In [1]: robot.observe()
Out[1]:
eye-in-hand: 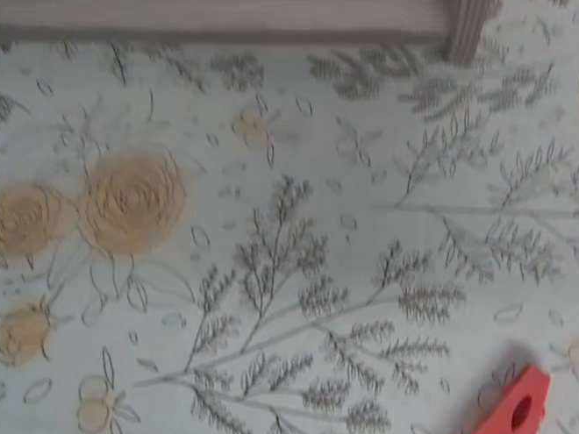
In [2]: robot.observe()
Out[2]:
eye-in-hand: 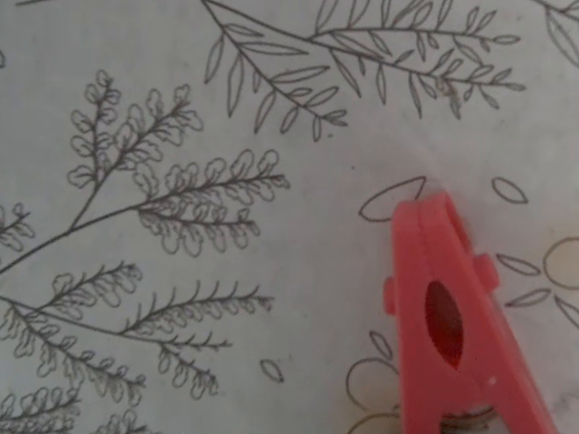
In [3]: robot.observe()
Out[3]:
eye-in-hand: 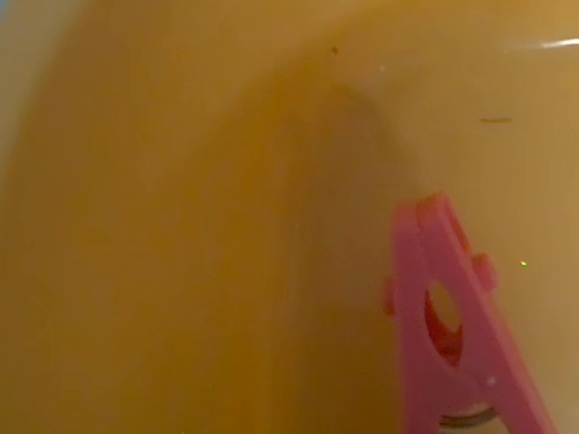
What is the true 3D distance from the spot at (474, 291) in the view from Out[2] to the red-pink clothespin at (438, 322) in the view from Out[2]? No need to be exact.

The estimated distance from the red-pink clothespin at (438, 322) in the view from Out[2] to the spot at (474, 291) in the view from Out[2] is 8 millimetres.

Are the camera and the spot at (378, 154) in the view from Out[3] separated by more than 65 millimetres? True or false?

True.

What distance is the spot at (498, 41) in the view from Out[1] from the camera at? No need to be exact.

The picture puts the spot at (498, 41) in the view from Out[1] at a depth of 232 millimetres.

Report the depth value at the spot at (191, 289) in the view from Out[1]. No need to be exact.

Relative to the camera, the spot at (191, 289) in the view from Out[1] sits at a depth of 232 millimetres.

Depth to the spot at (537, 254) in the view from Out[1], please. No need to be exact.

The distance between the camera and the spot at (537, 254) in the view from Out[1] comes out to 214 millimetres.

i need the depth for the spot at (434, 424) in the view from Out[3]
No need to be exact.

The estimated depth of the spot at (434, 424) in the view from Out[3] from the camera is 89 millimetres.

